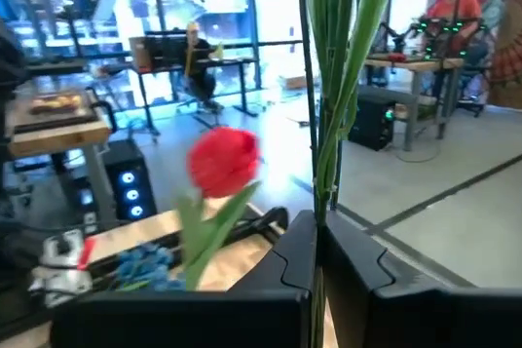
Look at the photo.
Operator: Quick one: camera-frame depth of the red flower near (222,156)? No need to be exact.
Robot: 161 mm
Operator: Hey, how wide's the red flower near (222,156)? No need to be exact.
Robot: 40 mm
